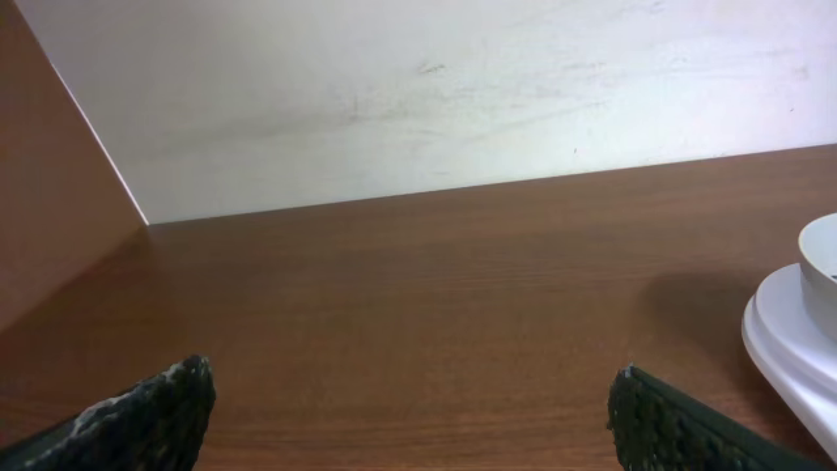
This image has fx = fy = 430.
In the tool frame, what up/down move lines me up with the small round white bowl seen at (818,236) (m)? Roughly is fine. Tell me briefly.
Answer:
Go 0.04 metres down.
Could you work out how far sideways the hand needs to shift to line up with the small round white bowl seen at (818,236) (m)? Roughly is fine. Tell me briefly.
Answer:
Around 0.25 metres to the right.
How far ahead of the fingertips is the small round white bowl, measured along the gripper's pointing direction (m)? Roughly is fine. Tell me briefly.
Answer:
0.16 metres along the approach axis.
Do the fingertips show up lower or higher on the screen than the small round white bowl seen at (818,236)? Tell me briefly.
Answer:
In the 2D image, the fingertips appear lower than the small round white bowl seen at (818,236).
